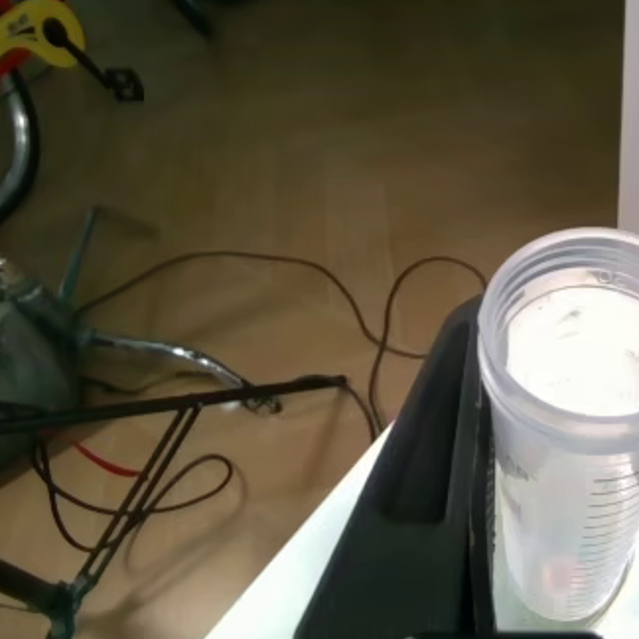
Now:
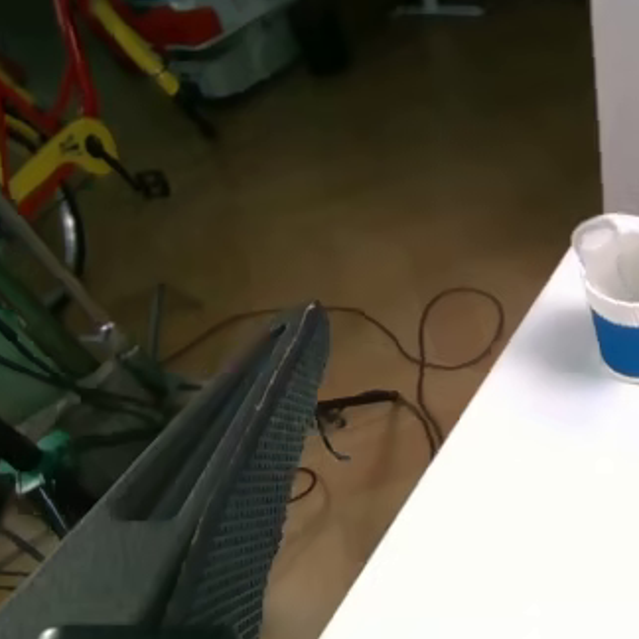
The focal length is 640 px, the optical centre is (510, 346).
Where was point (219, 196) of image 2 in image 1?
[200, 107]
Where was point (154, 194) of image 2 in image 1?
[126, 96]
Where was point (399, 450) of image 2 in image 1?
[336, 449]
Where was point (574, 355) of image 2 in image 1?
hidden
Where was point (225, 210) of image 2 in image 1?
[203, 125]
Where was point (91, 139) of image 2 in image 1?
[51, 23]
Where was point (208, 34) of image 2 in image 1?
out of view
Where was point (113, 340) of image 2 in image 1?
[3, 280]
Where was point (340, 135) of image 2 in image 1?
[344, 51]
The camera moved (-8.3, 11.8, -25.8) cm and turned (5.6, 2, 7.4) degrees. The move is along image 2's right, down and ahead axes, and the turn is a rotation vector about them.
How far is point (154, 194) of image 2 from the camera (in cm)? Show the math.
Match in image 1: (126, 96)
Lens distortion: small
Corrected for the turn = (126, 96) rotated by (-5.6, -2, -7.4) degrees = (82, 213)
Parallax in x = 82 - 154 = -72 px
Pixels from centre = 82 - 510 = -428 px
Depth = (focal length · move right - pixels from centre · move ahead) / parallax = (640 · (-8.3) - (-428) · (-25.8)) / (-72) = (-5312 - 11042.4) / (-72) = -16354.4 / (-72) = 227.1 cm
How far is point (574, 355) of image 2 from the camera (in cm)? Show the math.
Match in image 1: hidden, so can't triangulate
Depth by eye ≈ 49.3 cm
